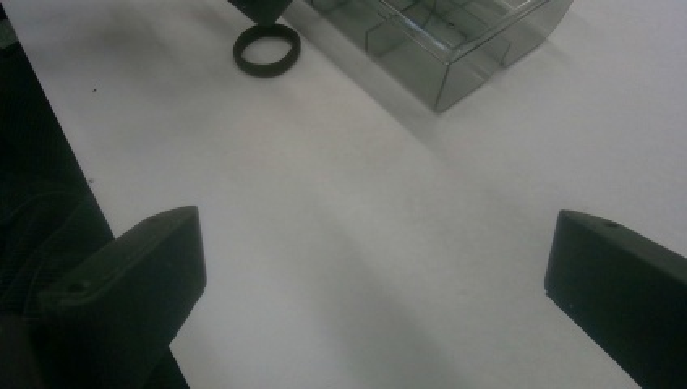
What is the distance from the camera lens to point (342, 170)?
0.198m

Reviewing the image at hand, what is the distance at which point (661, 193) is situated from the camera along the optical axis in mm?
191

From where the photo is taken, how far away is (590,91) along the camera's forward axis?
0.736ft

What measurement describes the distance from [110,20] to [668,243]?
377mm

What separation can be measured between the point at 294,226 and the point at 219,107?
0.310 feet

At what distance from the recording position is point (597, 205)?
0.188m

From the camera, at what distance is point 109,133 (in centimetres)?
21.0

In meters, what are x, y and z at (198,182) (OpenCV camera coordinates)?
(-0.080, -0.007, 0.194)

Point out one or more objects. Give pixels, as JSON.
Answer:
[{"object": "ring", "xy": [268, 51]}]

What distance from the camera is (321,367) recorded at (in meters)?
0.152

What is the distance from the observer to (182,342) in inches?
6.17

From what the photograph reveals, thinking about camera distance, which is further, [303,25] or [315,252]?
[303,25]

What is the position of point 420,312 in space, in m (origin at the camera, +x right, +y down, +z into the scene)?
(0.036, 0.054, 0.163)

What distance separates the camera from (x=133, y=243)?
0.232 ft

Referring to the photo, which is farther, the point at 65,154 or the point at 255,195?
the point at 65,154

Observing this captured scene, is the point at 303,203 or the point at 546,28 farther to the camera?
the point at 546,28

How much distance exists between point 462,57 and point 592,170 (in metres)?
0.100

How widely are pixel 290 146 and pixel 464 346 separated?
136mm
